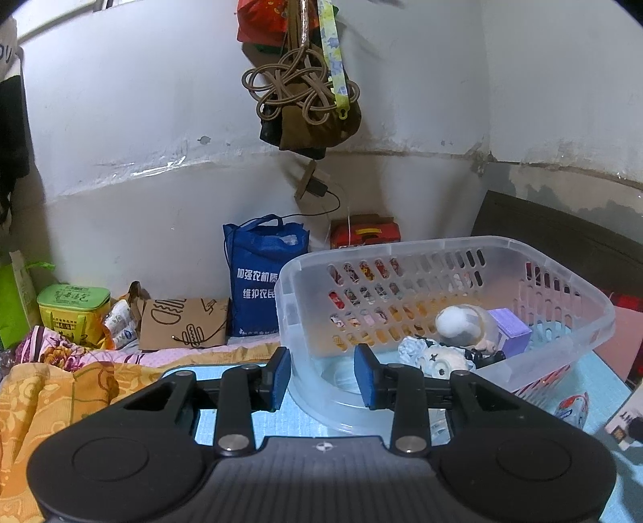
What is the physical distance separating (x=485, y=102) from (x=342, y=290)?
1.314 m

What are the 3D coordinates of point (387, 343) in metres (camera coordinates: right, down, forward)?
(0.065, 0.058, 0.290)

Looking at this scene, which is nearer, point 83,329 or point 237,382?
point 237,382

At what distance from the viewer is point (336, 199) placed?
0.984 metres

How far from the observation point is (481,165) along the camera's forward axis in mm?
1129

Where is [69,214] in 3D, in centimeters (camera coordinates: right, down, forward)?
(-83.3, -23.3, 70.5)

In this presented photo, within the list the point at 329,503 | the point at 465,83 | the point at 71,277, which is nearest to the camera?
the point at 329,503

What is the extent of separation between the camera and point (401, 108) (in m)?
0.939

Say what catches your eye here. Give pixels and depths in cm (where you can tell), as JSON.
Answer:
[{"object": "orange blanket", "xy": [48, 394]}, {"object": "blue table", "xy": [603, 374]}, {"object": "white-blue toy", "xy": [430, 356]}, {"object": "purple box", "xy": [512, 332], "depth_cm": 23.6}, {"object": "blue bag", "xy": [261, 290], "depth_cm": 88.1}, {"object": "white plush ball", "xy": [458, 322], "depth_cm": 24.1}]

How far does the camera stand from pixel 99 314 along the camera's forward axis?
747 millimetres

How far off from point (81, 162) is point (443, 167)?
4.355 ft

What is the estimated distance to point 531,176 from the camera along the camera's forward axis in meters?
0.928

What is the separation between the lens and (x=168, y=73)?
2.158ft

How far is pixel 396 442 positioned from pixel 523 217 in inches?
48.51

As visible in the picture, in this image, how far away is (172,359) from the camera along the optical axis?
2.470 feet

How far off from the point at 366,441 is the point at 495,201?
1.339m

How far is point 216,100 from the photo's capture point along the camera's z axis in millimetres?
747

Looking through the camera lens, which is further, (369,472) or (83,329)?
(83,329)
